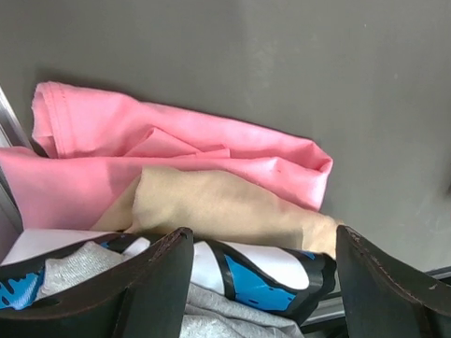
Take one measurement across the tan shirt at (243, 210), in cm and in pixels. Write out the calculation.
Physical size ≈ 16.3 cm
Edges: (120, 196), (339, 221)
Size in the image = √((339 − 120)² + (221 − 196)²) = 220 px
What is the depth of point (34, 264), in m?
0.194
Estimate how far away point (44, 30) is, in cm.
19.5
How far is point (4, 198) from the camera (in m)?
0.301
